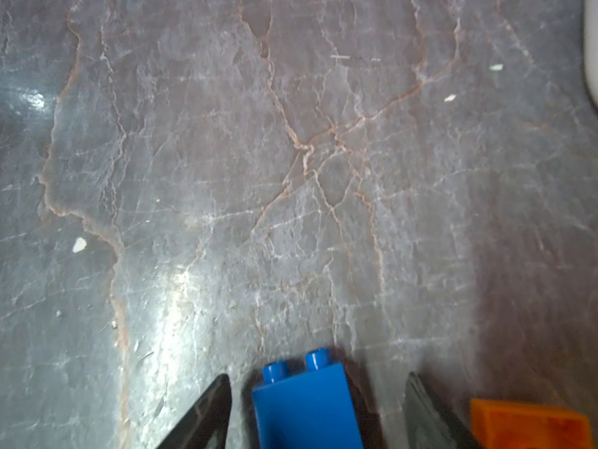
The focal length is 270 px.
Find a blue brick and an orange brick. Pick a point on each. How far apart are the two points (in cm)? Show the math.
Blue brick: at (307, 420), depth ~ 8.7 cm
Orange brick: at (534, 438), depth ~ 8.7 cm
Offset in the image plane ~ 7.3 cm
Depth offset = 8.7 - 8.7 = 0.0 cm
Total distance = sqrt(offset in the image plane**2 + depth offset**2) = sqrt(7.3**2 + 0.0**2) = 7.3 cm
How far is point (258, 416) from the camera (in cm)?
8.8
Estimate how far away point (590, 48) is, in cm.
12.1
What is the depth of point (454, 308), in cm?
10.9
